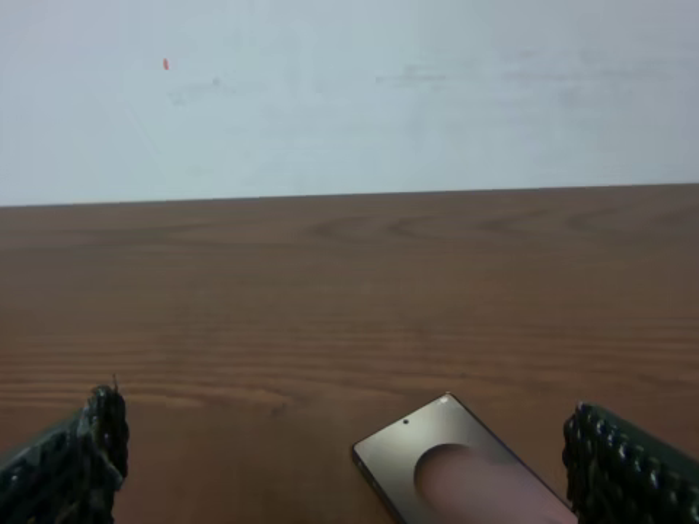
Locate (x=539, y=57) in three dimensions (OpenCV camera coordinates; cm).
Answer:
(21.9, -23.6, 54.0)

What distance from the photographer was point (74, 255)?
19.69 inches

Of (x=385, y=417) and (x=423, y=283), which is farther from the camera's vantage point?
(x=423, y=283)

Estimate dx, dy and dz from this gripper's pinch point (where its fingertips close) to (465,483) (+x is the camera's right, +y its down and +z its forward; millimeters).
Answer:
(63, 87, 161)

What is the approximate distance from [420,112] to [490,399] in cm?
36.8

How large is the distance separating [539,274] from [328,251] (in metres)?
0.208

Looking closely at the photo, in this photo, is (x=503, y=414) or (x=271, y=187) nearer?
(x=503, y=414)

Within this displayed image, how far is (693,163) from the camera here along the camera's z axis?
61.9cm

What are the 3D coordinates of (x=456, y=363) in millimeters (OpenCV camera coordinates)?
(79, 74, 347)

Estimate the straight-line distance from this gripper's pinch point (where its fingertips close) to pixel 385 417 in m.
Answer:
0.224

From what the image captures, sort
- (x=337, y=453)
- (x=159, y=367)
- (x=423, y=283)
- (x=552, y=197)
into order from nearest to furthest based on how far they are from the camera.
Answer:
(x=337, y=453) < (x=159, y=367) < (x=423, y=283) < (x=552, y=197)

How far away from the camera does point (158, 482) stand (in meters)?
0.271

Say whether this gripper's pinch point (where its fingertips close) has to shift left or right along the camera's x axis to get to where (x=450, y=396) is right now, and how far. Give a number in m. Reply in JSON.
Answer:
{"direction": "right", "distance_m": 0.065}

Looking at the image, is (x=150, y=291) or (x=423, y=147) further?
(x=423, y=147)

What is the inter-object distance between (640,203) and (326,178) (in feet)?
1.275

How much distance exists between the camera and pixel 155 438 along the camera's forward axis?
0.975ft

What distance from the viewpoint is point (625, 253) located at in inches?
18.57

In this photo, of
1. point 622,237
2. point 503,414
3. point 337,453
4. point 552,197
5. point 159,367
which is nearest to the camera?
point 337,453

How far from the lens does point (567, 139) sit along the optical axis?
0.592 meters

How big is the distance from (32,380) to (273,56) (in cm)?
39.4

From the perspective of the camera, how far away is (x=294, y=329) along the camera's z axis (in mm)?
386

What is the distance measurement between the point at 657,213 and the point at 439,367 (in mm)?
385

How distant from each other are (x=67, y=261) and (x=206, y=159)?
0.640 ft

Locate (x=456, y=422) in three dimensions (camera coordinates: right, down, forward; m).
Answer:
(0.066, 0.098, 0.288)

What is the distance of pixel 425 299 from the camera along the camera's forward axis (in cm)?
41.6

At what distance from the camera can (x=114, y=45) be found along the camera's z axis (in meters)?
0.520

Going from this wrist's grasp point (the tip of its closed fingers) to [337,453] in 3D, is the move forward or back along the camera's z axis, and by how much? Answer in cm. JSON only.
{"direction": "forward", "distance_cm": 18.9}
